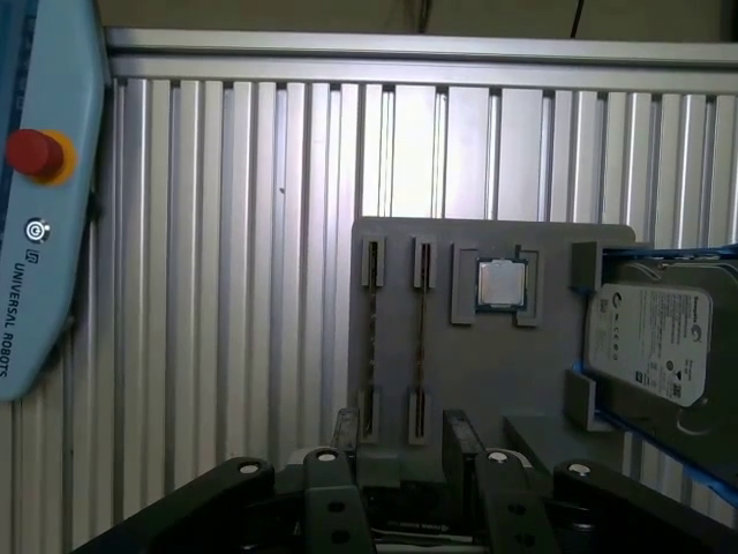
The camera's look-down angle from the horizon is 88°.
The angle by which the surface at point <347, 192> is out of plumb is 90°.
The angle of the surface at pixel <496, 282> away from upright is 88°.
